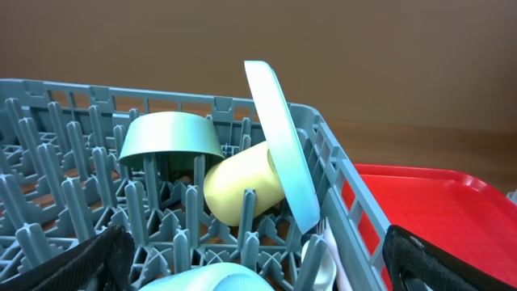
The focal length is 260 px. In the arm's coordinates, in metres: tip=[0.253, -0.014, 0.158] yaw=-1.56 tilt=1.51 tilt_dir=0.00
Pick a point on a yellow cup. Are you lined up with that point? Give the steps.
Yellow cup: pixel (245, 172)
Where the gripper would land, going straight down: below the image
Gap right in the image ≈ -0.003 m
Gap up in the image ≈ 0.151 m
Image right, in the arm's axes = (cos(yaw), sin(yaw)) = (cos(-1.56), sin(-1.56)) = (0.011, -1.000)
Image up, in the arm's axes = (-sin(yaw), cos(yaw)) = (1.000, 0.011)
Move = gap right × image right + gap up × image up = -0.003 × (0.011, -1.000) + 0.151 × (1.000, 0.011) = (0.151, 0.005) m
New position = tip + move = (0.253, -0.014) + (0.151, 0.005) = (0.404, -0.009) m
Length of the move = √(0.151² + 0.005²) = 0.151 m
Lined up (within 0.02 m)? 0.151 ≥ 0.02, so no
